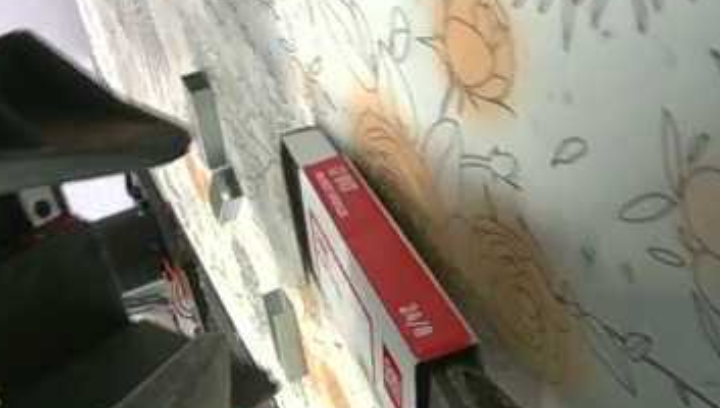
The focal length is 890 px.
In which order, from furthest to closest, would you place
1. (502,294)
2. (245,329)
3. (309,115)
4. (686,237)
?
1. (245,329)
2. (309,115)
3. (502,294)
4. (686,237)

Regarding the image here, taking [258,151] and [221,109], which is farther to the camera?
[221,109]

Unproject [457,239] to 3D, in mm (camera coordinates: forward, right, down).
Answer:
(146, 16, 6)

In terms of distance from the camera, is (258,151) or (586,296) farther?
(258,151)

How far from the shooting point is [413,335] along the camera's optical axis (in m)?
0.135

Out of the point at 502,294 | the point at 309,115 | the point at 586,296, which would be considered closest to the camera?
the point at 586,296

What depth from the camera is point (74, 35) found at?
0.885 meters

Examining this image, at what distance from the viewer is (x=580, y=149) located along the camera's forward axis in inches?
4.03

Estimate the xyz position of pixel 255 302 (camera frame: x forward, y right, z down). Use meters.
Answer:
(0.395, -0.047, 0.045)

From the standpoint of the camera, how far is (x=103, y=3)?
0.581m

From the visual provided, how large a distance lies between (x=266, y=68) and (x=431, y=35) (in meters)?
0.106

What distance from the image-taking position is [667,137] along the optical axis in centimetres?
8.7

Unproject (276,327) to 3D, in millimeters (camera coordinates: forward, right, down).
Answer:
(324, -31, 46)

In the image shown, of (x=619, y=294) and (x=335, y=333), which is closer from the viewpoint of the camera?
(x=619, y=294)

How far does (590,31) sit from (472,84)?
0.031 m

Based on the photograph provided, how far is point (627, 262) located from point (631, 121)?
0.059 feet

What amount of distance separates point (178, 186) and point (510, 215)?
1.376 ft

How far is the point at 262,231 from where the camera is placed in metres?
0.315

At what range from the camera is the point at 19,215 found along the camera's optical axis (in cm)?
26.6

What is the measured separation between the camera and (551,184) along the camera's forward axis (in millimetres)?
111

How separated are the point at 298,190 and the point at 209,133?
13.6cm

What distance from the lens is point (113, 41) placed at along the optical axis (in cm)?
58.8
